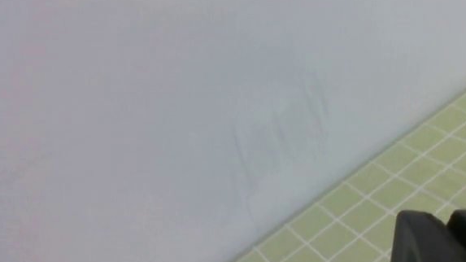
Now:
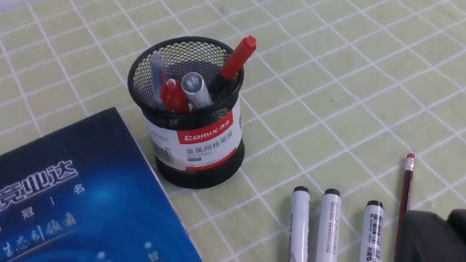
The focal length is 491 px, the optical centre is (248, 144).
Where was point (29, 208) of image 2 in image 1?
out of view
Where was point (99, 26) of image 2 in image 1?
out of view
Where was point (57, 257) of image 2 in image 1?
out of view
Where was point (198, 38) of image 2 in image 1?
out of view
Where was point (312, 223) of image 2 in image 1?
out of view
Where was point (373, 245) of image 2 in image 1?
out of view
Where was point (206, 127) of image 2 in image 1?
out of view
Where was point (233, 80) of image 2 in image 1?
out of view
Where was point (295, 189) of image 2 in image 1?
out of view
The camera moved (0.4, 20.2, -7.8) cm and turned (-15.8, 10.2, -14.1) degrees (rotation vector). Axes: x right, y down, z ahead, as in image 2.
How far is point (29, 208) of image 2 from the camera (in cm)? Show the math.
In image 1: out of view, so can't triangulate
Depth: about 35.5 cm
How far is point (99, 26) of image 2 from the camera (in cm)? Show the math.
In image 1: out of view, so can't triangulate
Depth: about 58.9 cm
